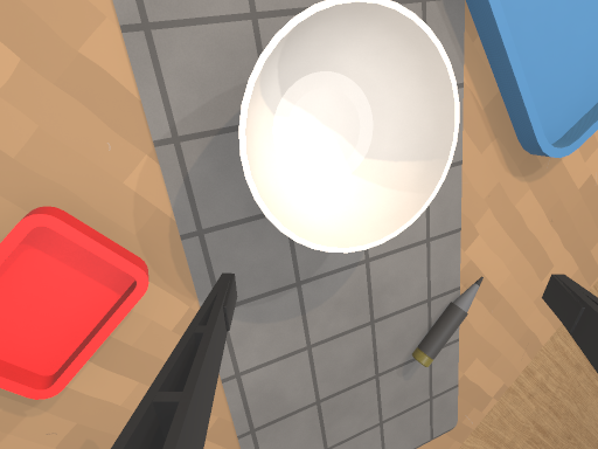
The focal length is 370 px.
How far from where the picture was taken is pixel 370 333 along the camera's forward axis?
0.967 feet

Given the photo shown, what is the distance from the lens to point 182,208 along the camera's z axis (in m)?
0.212

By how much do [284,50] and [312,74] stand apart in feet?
0.110

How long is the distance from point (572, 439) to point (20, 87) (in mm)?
2829

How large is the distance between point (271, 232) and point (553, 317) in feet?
1.079

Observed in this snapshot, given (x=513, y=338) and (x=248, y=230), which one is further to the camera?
(x=513, y=338)

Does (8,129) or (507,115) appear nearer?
(8,129)

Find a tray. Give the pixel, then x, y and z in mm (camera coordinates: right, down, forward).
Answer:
(60, 299), at (-128, 40, 200)

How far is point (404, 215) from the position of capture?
21.8 cm

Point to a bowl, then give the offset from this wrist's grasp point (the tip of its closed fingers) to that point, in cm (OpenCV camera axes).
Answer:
[348, 124], offset (-0.1, -8.3, 9.9)

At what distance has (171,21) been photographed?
0.183m

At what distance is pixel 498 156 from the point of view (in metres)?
0.290

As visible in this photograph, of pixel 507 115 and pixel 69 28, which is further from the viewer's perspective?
pixel 507 115

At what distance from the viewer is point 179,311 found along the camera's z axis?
231 mm

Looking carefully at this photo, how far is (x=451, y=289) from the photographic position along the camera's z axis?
12.36 inches

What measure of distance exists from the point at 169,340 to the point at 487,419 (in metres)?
1.925

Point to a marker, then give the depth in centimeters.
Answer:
(445, 326), 30.5 centimeters

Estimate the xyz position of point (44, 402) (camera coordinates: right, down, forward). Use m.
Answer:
(-0.148, 0.104, 0.217)

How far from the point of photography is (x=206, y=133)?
205 mm

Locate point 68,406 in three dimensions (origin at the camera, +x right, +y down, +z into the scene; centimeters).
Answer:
(-13.8, 10.8, 22.2)
